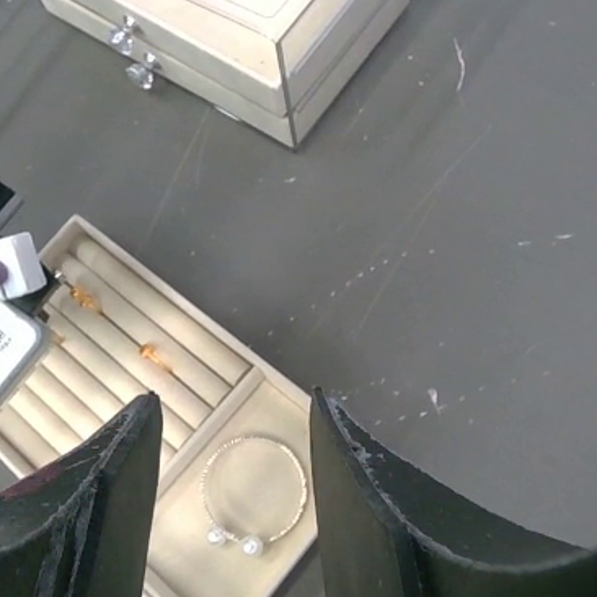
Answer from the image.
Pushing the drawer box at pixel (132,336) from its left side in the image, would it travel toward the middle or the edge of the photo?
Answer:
the middle
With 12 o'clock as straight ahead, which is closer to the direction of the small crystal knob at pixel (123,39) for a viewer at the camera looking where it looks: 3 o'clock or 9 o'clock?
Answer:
9 o'clock
